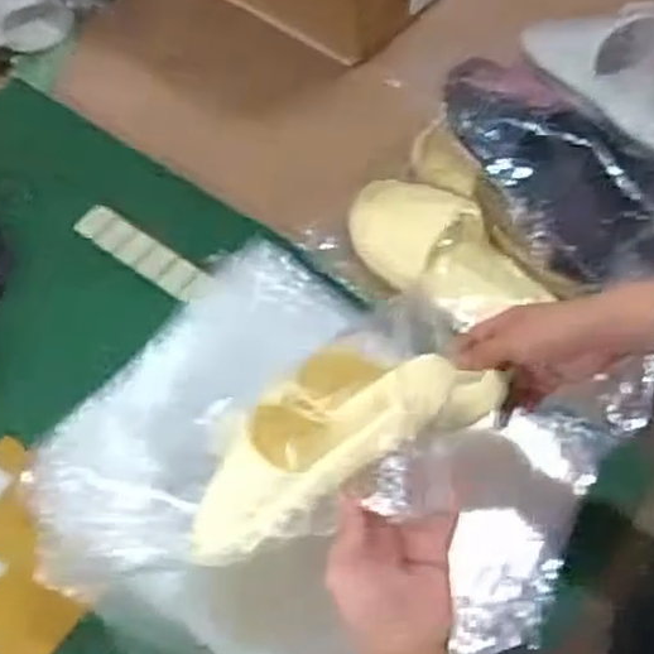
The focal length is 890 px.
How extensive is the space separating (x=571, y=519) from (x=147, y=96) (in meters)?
0.666

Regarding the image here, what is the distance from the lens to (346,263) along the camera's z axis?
2.791ft

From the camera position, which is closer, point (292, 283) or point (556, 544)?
point (556, 544)

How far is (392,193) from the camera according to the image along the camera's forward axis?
0.878 metres

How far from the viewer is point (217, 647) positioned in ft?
2.241

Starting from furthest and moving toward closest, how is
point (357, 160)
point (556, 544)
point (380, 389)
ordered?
point (357, 160), point (556, 544), point (380, 389)

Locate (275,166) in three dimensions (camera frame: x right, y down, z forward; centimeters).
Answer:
(-6.0, -18.8, 104.1)

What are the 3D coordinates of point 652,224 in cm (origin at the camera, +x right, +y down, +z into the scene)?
(28.7, -9.1, 77.0)

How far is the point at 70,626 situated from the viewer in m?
0.741

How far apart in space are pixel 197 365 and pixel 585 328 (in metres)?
0.365

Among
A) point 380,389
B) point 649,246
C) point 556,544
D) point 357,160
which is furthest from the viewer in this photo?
point 357,160

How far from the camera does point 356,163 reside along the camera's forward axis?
102.8cm

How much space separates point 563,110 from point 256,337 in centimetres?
35.2

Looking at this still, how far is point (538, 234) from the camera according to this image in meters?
0.793

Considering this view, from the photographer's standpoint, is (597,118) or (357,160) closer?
(597,118)

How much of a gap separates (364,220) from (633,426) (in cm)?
31.7

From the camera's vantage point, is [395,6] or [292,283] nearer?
[292,283]

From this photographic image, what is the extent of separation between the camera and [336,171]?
103.4 cm

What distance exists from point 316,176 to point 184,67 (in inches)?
7.82

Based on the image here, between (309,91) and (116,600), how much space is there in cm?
60.2

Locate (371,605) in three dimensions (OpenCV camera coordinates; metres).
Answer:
(0.027, 0.165, 0.530)

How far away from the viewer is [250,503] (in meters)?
0.603

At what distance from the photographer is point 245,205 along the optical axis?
104.8 cm
